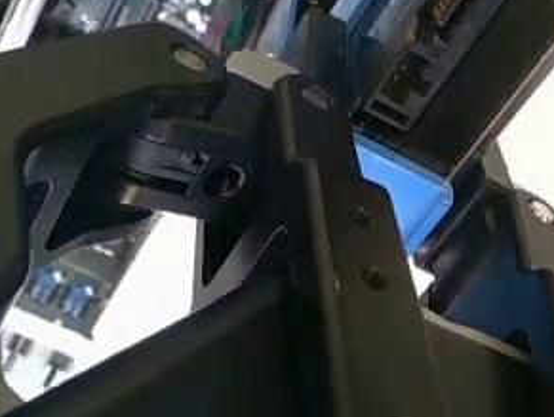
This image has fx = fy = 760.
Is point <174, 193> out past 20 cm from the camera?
No
